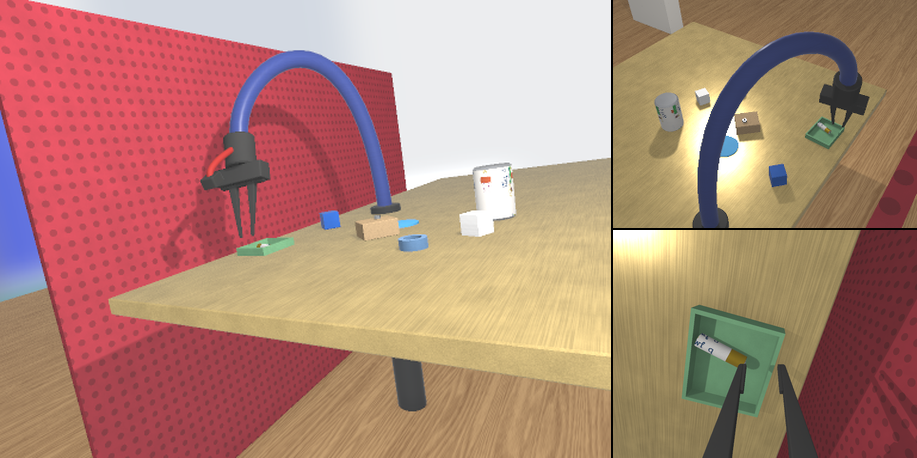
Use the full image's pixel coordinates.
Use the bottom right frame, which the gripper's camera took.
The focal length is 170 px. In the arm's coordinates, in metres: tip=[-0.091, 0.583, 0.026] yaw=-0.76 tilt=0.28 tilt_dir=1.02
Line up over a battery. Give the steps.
Battery: pixel (720, 350)
Where the gripper would land: (764, 349)
Error right in the image ~ -0.041 m
Error up in the image ~ 0.004 m
Image right, in the arm's axes = (cos(yaw), sin(yaw)) = (cos(-0.76), sin(-0.76)) = (0.725, -0.689)
Image up, in the arm's axes = (-sin(yaw), cos(yaw)) = (0.689, 0.725)
Move = error right * image right + error up * image up = -0.041 * (0.725, -0.689) + 0.004 * (0.689, 0.725) = (-0.027, 0.031) m
Goal = tip + move = (-0.091, 0.583) + (-0.027, 0.031) = (-0.118, 0.614) m
Distance to move = sqrt((-0.027)**2 + 0.031**2) = 0.041 m
Lined up before moving (within 0.02 m)? 0.041 >= 0.02, so no
